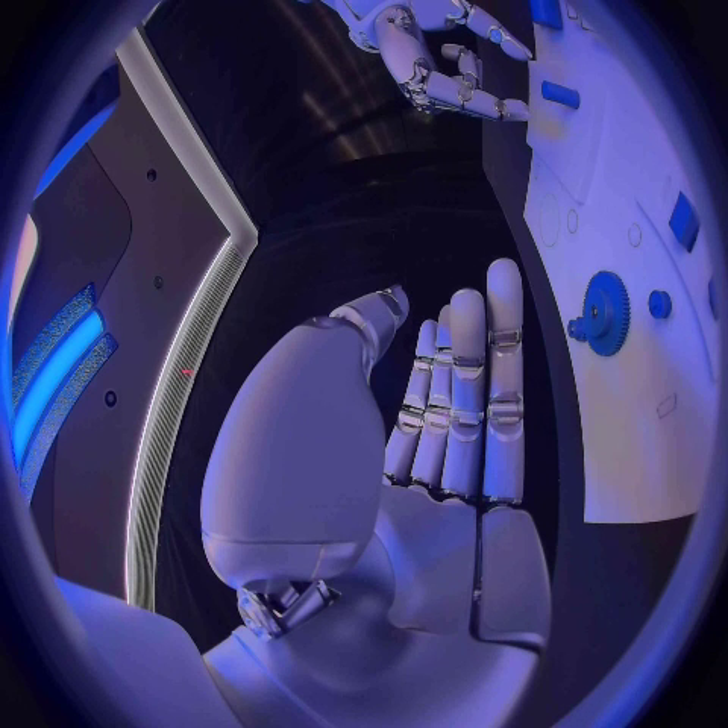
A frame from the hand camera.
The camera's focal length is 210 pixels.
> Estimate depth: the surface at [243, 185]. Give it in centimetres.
110.3 cm
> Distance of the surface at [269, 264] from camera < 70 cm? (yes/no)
no
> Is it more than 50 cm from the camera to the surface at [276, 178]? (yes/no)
yes
